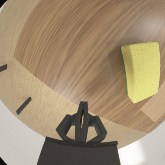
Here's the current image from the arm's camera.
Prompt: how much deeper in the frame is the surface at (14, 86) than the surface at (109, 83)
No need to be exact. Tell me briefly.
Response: I'd say 52 in.

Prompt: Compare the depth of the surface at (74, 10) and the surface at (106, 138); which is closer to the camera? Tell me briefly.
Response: The surface at (74, 10) is the nearer one.

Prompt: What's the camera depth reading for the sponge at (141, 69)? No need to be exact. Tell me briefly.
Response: Its depth is about 3 in.

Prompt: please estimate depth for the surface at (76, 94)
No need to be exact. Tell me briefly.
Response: I'd estimate 6 in.

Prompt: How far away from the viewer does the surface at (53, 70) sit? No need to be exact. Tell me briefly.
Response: 6 in.

